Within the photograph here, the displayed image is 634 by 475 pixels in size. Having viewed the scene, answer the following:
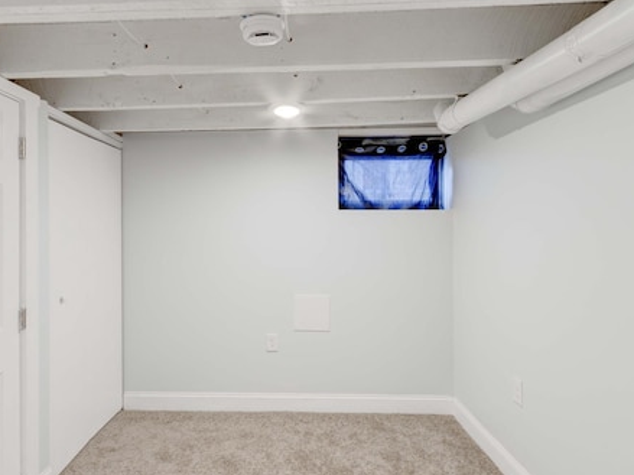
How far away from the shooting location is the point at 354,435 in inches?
118

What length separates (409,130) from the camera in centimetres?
343

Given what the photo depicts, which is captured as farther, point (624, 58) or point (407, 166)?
point (407, 166)

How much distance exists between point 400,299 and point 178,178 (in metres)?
1.96

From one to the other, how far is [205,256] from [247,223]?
1.38ft

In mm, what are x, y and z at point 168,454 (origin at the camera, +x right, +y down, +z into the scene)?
(-939, 1360, 2662)

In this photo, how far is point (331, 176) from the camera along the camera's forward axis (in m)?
3.38

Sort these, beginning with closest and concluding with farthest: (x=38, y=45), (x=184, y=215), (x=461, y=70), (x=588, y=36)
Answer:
(x=588, y=36), (x=38, y=45), (x=461, y=70), (x=184, y=215)

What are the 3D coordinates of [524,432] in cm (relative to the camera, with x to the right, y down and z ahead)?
(108, 102, 236)

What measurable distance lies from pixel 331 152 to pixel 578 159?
70.3 inches

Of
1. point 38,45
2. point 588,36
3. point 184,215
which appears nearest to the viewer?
point 588,36

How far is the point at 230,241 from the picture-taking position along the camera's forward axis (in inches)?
132

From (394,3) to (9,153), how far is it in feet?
5.81

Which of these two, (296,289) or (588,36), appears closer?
(588,36)

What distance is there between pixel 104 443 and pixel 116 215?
1.59 metres

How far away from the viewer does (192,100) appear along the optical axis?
243 cm

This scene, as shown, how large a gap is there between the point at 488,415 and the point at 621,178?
1727 mm

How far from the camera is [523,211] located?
2370mm

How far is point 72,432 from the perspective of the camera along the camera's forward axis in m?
2.56

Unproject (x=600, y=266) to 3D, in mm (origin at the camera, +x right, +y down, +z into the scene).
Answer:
(1113, 114, 1811)

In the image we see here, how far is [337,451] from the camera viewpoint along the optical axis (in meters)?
2.76

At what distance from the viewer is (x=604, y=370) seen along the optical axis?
1786 millimetres
